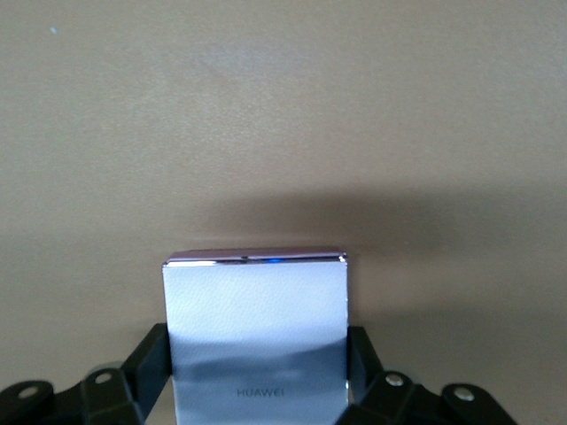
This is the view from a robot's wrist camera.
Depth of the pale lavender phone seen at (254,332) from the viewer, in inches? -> 5.4
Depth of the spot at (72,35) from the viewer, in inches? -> 5.7
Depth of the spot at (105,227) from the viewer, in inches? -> 6.0
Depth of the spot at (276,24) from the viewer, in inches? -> 5.5
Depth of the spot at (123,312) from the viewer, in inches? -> 6.2
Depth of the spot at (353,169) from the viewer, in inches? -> 5.7
